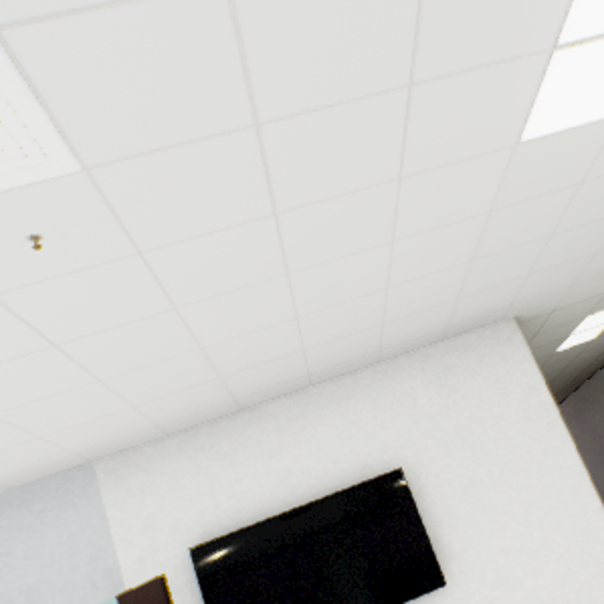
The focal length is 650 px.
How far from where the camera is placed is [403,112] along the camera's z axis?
86.3 inches

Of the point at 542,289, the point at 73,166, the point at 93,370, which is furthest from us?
the point at 542,289

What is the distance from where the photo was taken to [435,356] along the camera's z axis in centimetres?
459

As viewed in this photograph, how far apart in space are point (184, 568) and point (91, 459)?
938mm

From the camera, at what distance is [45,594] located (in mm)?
4172

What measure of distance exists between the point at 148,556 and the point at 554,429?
2843mm

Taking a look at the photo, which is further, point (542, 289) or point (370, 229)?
point (542, 289)

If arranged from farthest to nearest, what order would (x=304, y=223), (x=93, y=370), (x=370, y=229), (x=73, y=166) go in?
(x=93, y=370) → (x=370, y=229) → (x=304, y=223) → (x=73, y=166)

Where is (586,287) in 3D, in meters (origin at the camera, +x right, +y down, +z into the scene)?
(2.17, -0.10, 4.64)

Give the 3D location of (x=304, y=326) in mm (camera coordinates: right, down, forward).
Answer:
(35, 147, 3563)

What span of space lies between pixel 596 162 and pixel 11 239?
94.9 inches

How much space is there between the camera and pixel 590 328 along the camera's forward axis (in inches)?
231

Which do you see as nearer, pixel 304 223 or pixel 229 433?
pixel 304 223

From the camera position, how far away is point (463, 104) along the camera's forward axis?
224 centimetres

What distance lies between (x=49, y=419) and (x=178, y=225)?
1.73 metres

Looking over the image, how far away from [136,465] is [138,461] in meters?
0.03

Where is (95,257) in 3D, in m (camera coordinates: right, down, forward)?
(-0.69, -0.14, 2.43)

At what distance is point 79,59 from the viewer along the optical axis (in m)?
1.70

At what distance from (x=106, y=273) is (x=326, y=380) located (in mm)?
2315

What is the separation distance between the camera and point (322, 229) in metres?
2.71

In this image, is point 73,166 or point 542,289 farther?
point 542,289

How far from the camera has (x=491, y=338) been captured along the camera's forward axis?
15.1 feet

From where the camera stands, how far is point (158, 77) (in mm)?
1804
